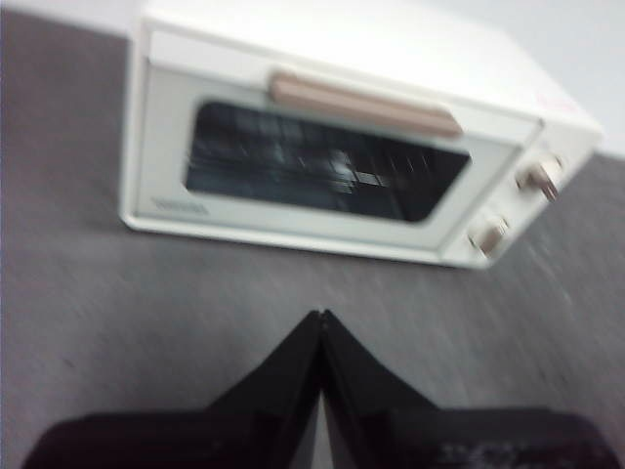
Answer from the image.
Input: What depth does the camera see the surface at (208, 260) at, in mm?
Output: 405mm
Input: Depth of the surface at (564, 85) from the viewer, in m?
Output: 0.810m
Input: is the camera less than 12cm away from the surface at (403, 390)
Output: yes
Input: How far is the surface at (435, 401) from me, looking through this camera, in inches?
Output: 14.8in
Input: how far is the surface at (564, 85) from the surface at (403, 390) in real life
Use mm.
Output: 895mm
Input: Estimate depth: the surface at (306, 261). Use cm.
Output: 44.3cm
